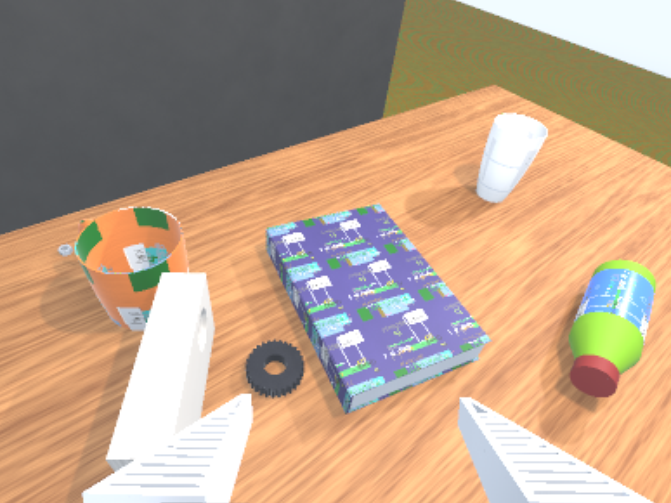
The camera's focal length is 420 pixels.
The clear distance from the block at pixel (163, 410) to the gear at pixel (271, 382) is 1 inch.
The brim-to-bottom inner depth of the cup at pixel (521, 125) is 3 inches.
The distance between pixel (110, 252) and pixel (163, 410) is 7 inches.
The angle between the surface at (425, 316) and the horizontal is 0 degrees.
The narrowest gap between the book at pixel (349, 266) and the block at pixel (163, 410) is 3 inches.
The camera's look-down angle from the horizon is 44 degrees.
